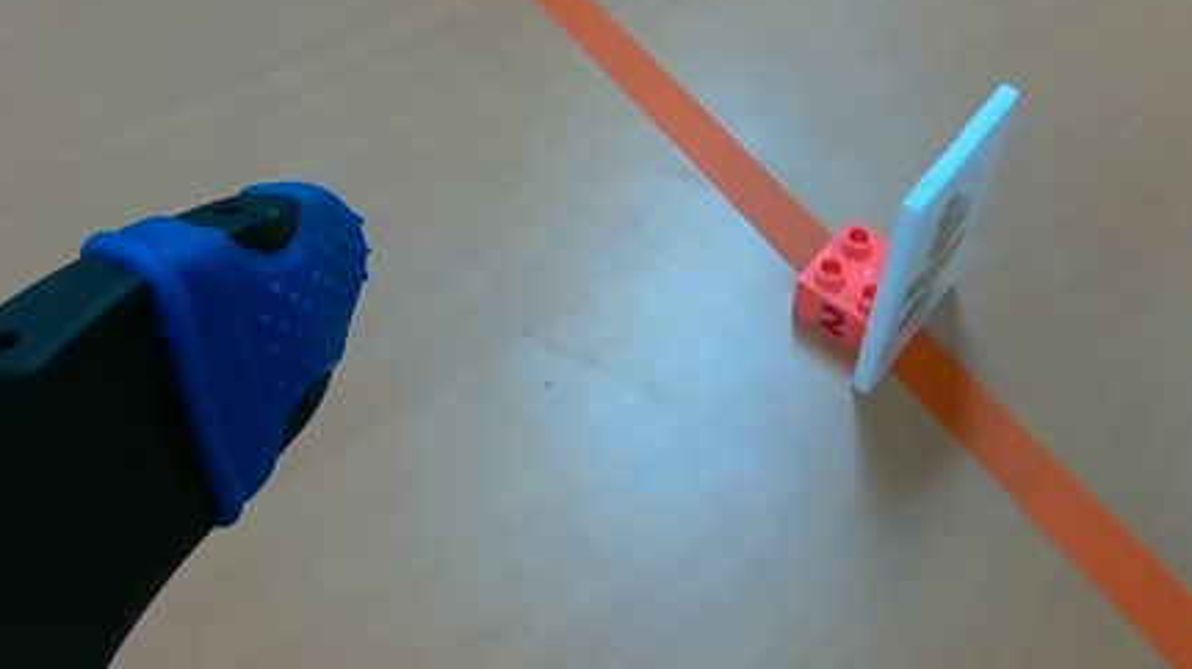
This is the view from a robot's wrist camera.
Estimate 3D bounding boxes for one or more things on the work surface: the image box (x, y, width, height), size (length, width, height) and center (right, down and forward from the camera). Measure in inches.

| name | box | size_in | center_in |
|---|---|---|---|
| white tile | [852, 86, 169, 307] | [2.4, 0.5, 3.6] | [3.8, -0.7, 12.3] |

